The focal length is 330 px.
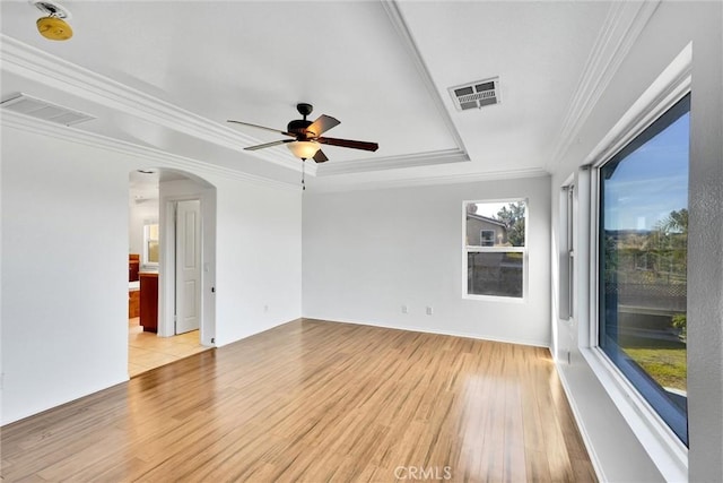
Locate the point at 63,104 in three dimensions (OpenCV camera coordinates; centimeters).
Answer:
(-212, -98, 233)

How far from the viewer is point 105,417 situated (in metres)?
2.68

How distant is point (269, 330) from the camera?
17.3 ft

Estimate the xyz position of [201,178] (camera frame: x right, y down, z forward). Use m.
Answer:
(-2.04, -0.81, 4.17)

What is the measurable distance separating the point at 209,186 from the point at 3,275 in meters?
2.25

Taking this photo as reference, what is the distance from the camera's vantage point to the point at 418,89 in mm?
2432

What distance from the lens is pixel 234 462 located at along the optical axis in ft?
7.07

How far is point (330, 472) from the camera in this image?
2.07m

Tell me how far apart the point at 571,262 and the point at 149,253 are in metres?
8.89

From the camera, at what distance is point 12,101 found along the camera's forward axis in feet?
7.41

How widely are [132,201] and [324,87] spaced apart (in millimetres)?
7558

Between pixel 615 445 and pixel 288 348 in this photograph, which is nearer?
pixel 615 445

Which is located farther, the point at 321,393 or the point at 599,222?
the point at 321,393

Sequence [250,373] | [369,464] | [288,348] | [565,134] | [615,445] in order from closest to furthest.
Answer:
[615,445]
[369,464]
[565,134]
[250,373]
[288,348]

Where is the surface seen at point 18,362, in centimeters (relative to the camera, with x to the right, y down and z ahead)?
(-275, 97, 262)

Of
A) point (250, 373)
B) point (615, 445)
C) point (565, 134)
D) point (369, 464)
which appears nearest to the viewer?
point (615, 445)

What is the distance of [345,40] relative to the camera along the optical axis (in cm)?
184

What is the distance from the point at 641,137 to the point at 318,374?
11.0ft

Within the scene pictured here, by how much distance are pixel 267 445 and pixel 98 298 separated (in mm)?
2236

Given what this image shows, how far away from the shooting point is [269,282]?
17.6 ft

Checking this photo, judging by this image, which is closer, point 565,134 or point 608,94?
point 608,94

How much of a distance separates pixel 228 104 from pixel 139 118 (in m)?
0.69

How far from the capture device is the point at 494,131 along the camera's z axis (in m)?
3.01
